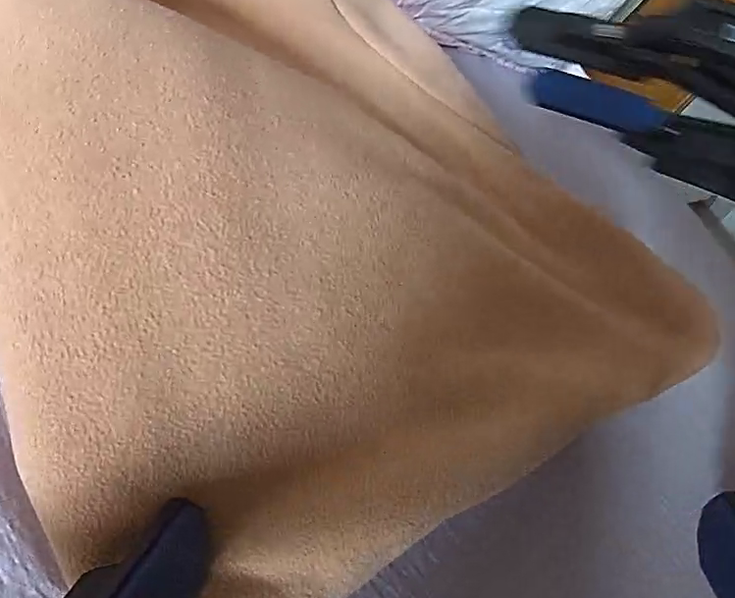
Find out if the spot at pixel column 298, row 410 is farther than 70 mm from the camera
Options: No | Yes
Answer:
Yes
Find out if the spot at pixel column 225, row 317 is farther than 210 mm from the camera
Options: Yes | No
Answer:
No
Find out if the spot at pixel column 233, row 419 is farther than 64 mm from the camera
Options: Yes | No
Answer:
Yes
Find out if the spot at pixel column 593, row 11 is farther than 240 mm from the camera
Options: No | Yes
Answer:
Yes
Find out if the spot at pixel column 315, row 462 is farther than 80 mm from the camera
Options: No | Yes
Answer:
Yes
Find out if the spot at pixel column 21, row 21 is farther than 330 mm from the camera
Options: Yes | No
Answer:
No
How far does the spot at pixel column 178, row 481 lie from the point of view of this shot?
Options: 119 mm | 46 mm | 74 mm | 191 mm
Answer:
119 mm
